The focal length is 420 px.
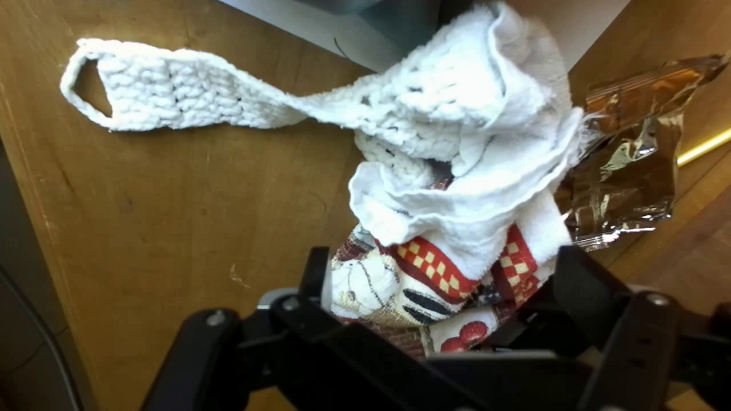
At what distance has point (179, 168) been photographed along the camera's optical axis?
0.25 m

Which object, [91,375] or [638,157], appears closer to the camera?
[638,157]

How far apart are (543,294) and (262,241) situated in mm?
253

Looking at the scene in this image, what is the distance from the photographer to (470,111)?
0.17m

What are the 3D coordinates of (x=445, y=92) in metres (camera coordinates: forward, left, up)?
(0.171, -0.031, 0.047)

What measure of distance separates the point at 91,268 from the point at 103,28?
0.19 m

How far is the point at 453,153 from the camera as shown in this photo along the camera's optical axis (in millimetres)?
228

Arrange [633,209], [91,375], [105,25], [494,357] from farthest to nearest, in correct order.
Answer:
[91,375], [633,209], [105,25], [494,357]

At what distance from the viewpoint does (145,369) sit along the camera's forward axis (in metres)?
0.42

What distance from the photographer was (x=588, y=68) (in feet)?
0.80

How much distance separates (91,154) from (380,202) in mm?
167

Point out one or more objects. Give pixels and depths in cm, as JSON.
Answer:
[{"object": "shiny foil wrapper", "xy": [634, 165], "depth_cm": 28.9}]

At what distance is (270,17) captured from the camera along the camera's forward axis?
7.79 inches

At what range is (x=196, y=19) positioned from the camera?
194mm

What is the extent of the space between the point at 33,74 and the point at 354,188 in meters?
0.17

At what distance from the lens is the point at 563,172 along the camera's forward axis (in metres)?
0.21

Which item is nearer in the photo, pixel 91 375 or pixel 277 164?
pixel 277 164

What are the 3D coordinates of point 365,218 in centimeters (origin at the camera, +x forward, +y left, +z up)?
(24.8, 0.2, -0.6)
